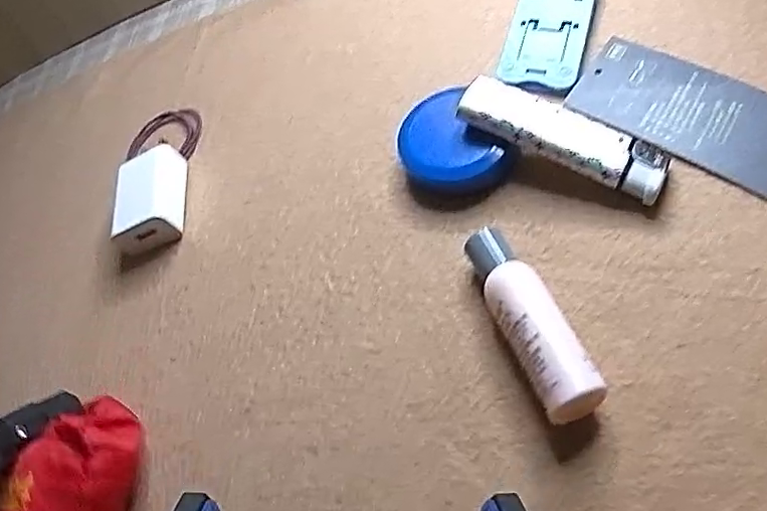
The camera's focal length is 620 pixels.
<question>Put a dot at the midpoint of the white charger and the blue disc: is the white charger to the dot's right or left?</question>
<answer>Left</answer>
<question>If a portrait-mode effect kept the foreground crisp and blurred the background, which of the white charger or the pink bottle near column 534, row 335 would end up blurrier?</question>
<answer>The white charger</answer>
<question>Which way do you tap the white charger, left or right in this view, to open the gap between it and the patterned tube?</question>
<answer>Left</answer>
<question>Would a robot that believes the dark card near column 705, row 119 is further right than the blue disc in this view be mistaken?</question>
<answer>No</answer>
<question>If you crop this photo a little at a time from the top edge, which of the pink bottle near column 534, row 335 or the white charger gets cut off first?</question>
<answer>The white charger</answer>
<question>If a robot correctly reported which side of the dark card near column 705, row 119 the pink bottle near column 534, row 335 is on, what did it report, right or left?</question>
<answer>Left</answer>
